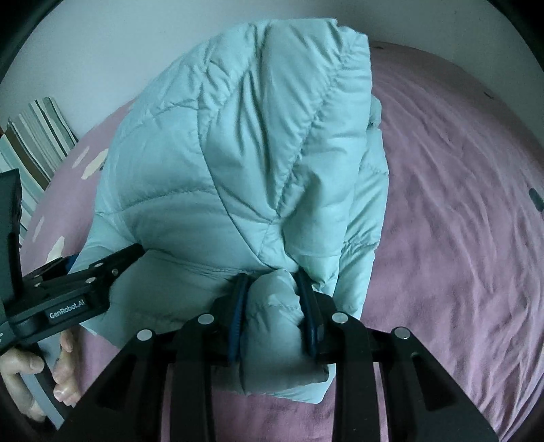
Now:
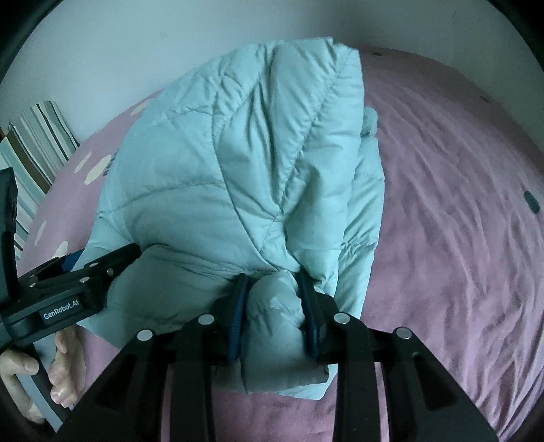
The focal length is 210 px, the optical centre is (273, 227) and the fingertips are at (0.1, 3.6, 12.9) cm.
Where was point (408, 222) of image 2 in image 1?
[412, 216]
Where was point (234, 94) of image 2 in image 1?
[220, 85]
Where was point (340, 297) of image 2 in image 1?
[339, 296]
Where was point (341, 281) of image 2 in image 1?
[341, 280]
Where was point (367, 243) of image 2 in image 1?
[368, 243]
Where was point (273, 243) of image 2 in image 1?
[271, 246]
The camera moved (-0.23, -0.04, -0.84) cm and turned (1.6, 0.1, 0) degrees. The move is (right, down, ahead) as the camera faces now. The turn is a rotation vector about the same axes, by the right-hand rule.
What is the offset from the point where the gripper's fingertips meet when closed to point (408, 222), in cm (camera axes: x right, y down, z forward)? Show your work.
In image 1: (412, 216)
Lens distortion: too large to triangulate
Depth ≈ 14.8 cm
Right of the camera ≈ 11.2 cm
Down from the camera ≈ -0.4 cm
From the fingertips = (right, down, depth) - fingertips = (11.2, -0.4, 14.8) - (0.1, 3.6, 12.9) = (11.1, -4.0, 1.9) cm
Between the fingers? no
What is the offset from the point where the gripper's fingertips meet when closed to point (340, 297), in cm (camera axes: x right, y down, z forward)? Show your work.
In image 1: (339, 296)
Lens distortion: small
With the camera's turn undone = (339, 296) rotated by (-1.6, -0.1, 0) degrees = (339, 303)
Parallax in y = 303 - 297 = 6 px, too small to triangulate
Depth ≈ 11.5 cm
Right of the camera ≈ 4.0 cm
Down from the camera ≈ 4.1 cm
From the fingertips = (right, down, depth) - fingertips = (4.0, 4.1, 11.5) - (0.1, 3.6, 12.9) = (3.9, 0.5, -1.4) cm
Between the fingers? maybe
